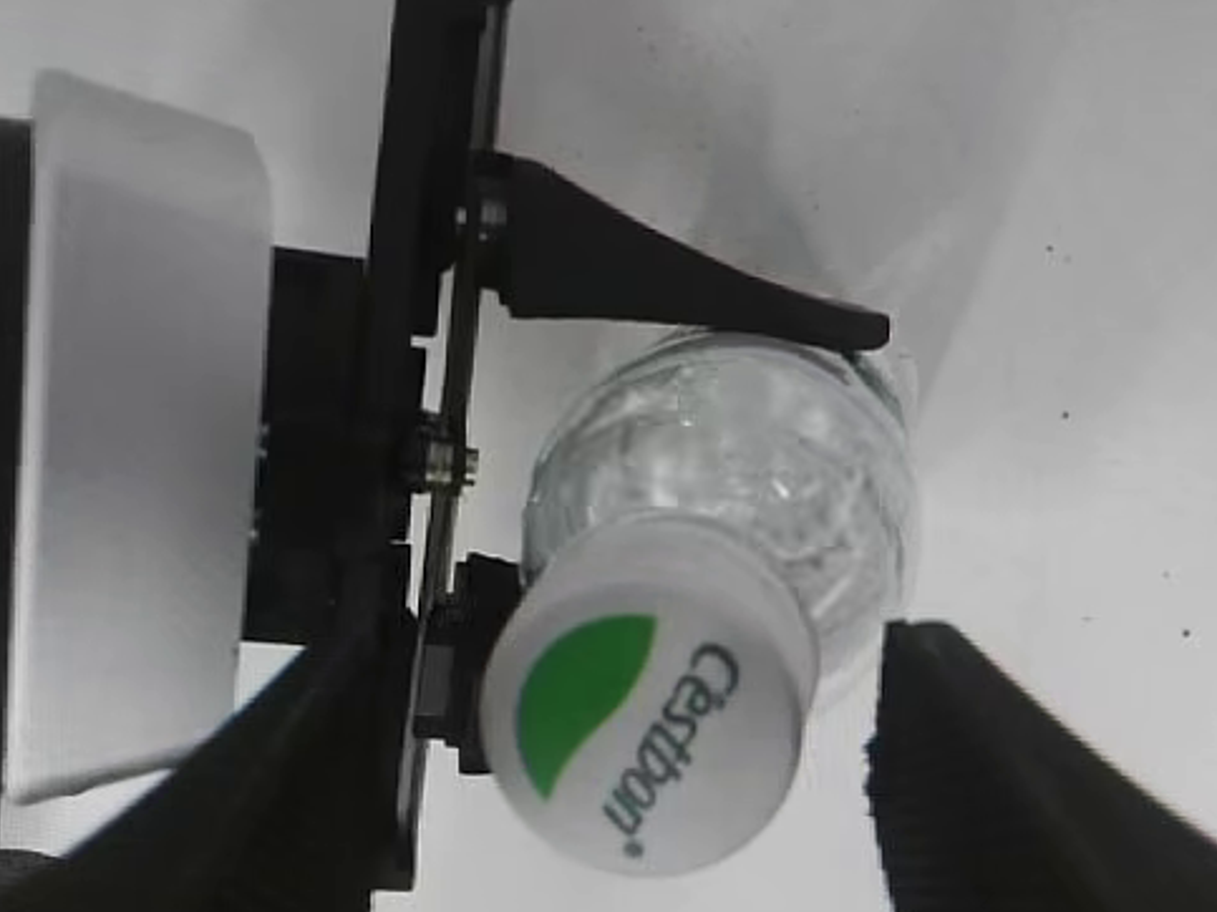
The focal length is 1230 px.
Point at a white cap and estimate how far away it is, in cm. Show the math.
Location: (651, 676)
Edges: (609, 867), (685, 518)
Apparent size = √((685 − 609)² + (867 − 518)²) = 357 px
True size ≈ 3.7 cm
Distance = focal length × true size ÷ apparent size = 1230 × 3.7 ÷ 357 = 12.7 cm
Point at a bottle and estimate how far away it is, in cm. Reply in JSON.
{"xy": [719, 563], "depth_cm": 12.4}
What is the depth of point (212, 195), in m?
0.131
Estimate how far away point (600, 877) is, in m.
0.334
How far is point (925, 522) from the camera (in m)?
0.285
